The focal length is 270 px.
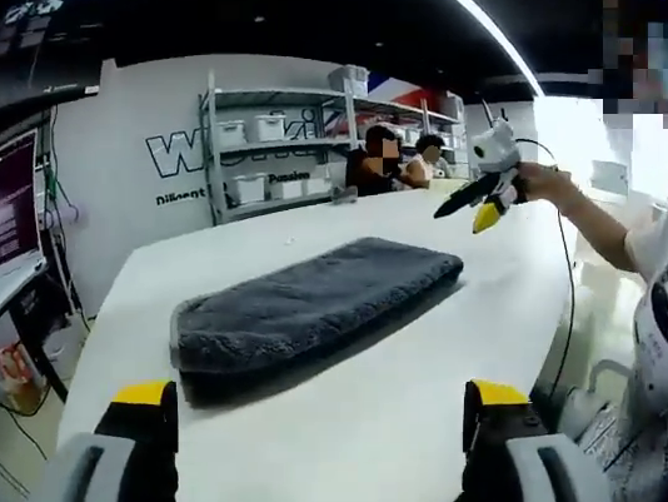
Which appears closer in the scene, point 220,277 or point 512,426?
point 512,426

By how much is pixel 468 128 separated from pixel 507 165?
5936 millimetres

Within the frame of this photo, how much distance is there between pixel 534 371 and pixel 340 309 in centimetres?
19.3

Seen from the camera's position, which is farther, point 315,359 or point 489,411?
point 315,359

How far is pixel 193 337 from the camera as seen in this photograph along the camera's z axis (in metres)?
0.171

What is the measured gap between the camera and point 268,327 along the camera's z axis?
0.224 meters

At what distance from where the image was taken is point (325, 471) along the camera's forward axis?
11.9 centimetres

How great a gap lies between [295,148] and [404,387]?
310.1cm

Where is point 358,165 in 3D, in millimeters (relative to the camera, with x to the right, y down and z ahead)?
(170, -596, 1778)

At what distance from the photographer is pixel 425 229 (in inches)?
25.74

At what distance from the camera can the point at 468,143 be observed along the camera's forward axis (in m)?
4.537

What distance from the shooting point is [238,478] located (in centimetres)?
11.1

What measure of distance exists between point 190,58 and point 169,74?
315mm

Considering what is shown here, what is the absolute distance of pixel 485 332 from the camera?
0.764 feet

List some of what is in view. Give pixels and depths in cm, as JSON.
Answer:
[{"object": "grey towel", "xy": [313, 306], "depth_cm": 26.0}, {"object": "white table", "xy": [350, 462], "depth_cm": 12.5}]

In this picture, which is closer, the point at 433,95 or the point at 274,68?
the point at 274,68

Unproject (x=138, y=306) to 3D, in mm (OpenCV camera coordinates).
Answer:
(-343, 92, 362)

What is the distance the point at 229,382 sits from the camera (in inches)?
7.63
